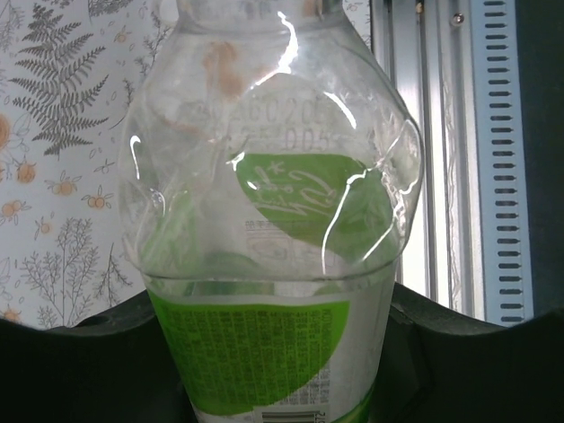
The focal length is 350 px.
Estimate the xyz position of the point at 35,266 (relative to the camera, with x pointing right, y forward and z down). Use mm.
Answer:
(-233, 327, 52)

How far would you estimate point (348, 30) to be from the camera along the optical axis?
33.7cm

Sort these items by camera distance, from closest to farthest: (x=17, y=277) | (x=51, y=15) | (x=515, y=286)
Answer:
(x=515, y=286) → (x=17, y=277) → (x=51, y=15)

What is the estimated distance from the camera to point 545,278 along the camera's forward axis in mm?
302

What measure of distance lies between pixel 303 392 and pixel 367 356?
0.059 feet

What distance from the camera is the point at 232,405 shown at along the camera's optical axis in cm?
8.5

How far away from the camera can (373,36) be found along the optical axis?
1.081 ft

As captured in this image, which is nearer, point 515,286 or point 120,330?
point 120,330

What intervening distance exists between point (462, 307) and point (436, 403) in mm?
272

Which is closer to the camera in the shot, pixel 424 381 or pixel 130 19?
pixel 424 381

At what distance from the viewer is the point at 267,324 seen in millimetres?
73

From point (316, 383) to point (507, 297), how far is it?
29.2 centimetres

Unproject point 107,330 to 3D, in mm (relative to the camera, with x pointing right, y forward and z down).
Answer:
(-33, 66, 22)

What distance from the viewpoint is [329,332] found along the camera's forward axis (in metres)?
0.076

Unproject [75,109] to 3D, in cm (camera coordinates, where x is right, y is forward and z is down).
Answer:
(-20.1, 33.9, -10.0)

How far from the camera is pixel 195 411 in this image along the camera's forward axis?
9.4cm

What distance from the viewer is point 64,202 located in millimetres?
331

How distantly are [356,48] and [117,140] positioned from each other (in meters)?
0.246

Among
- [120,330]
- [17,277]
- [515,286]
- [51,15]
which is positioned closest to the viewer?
[120,330]

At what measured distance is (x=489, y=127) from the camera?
31.6cm

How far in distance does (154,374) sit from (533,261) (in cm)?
33.6

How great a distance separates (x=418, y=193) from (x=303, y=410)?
0.880 feet

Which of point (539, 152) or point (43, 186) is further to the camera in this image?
point (43, 186)
